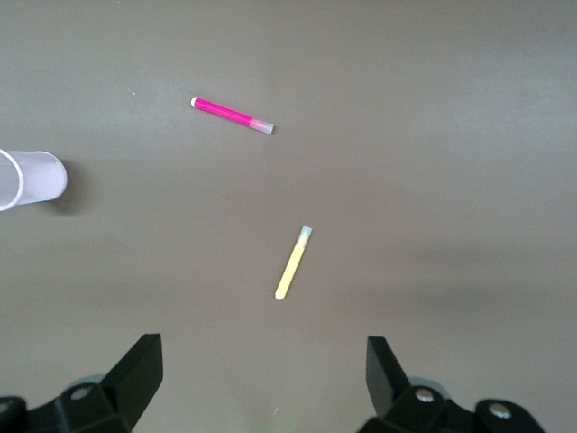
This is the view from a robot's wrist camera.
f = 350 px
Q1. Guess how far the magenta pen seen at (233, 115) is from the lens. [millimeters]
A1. 545 mm

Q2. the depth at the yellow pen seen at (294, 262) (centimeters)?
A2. 57.8 cm

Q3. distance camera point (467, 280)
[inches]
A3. 22.4 in

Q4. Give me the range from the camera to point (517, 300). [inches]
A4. 22.4 in

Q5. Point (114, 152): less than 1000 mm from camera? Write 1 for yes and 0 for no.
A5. 1

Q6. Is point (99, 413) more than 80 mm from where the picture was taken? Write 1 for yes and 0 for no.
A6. 1

